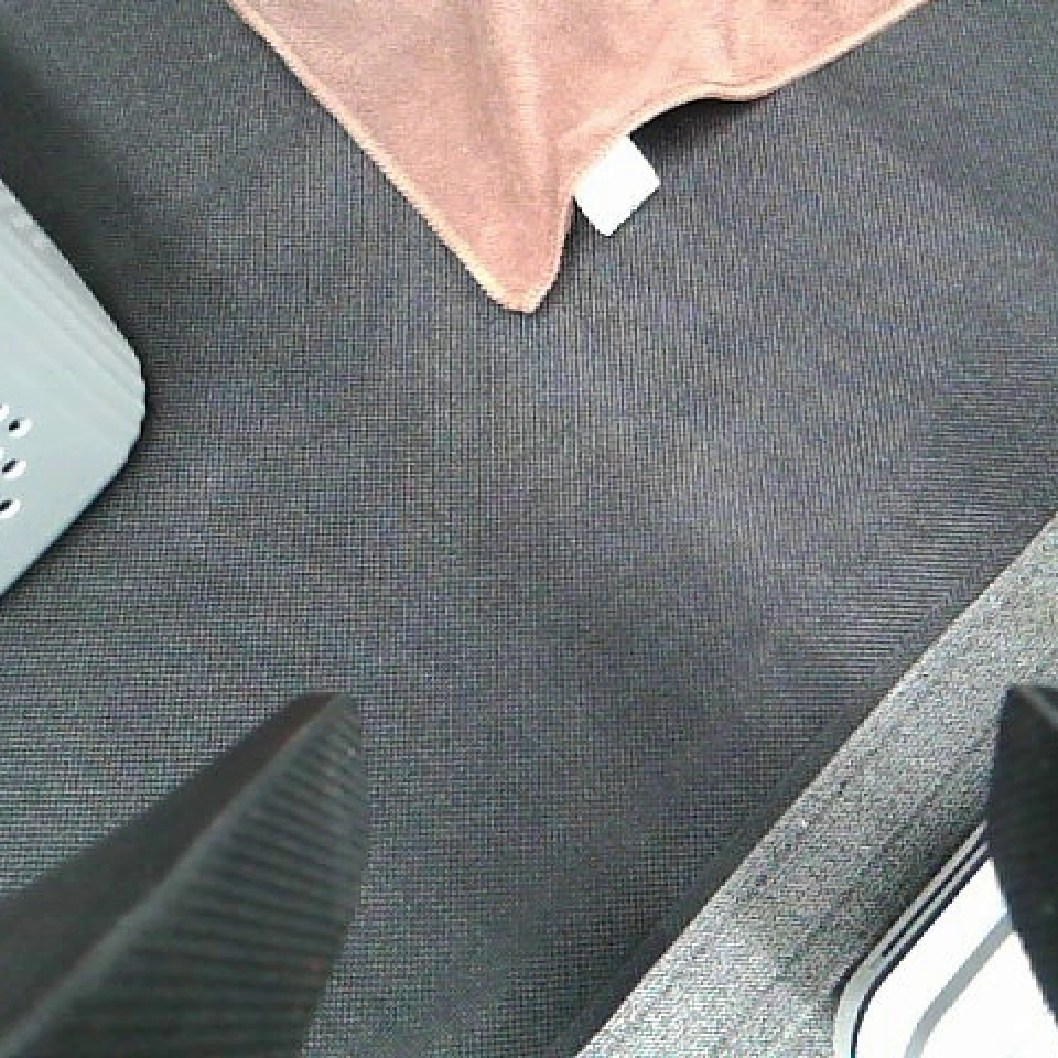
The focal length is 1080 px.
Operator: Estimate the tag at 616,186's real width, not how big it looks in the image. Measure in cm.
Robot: approximately 2.9 centimeters
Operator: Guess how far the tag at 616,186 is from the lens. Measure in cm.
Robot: approximately 37.6 centimeters
